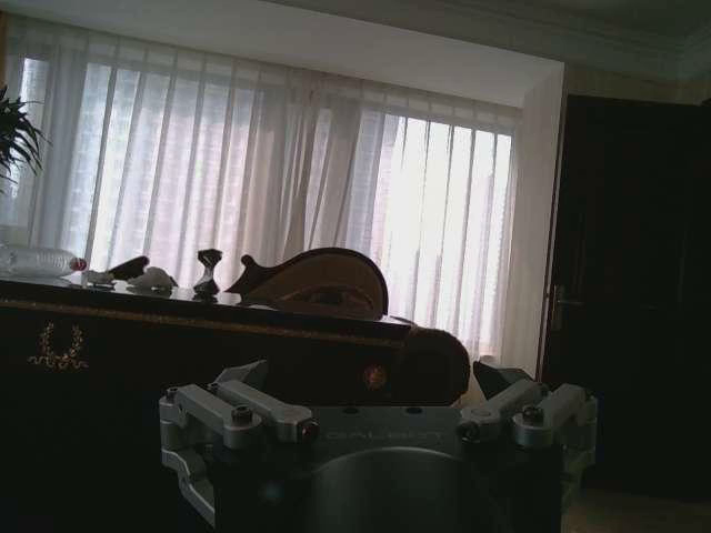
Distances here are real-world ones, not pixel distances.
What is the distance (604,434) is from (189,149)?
9.628 ft

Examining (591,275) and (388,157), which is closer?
(591,275)

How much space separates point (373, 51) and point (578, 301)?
69.86 inches

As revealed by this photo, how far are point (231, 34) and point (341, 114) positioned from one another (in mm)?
895

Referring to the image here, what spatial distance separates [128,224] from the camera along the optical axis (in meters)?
2.839

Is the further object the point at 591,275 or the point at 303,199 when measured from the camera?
the point at 303,199

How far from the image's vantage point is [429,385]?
1608 millimetres

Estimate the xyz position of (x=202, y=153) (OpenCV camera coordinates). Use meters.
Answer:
(-1.003, -0.781, 2.920)

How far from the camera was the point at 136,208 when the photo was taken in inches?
112.15

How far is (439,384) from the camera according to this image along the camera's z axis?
160.8cm

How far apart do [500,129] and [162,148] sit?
7.959 ft

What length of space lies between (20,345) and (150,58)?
2780 mm

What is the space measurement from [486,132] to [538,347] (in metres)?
1.737

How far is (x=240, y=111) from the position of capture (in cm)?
296.1

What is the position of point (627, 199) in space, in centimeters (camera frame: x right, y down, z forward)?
(139.3, -35.5, 217.9)

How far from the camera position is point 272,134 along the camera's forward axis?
2995 millimetres

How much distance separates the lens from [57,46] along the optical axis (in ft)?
9.171

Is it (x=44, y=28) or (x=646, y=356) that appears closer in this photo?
(x=646, y=356)

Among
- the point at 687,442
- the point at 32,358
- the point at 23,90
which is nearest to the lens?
the point at 32,358

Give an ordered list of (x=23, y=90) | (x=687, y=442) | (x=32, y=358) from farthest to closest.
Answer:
(x=23, y=90) → (x=687, y=442) → (x=32, y=358)

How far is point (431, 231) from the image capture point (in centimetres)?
315.6

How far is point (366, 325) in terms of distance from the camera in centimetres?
75.9

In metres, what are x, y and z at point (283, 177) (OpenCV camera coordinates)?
(-0.466, -0.638, 2.998)
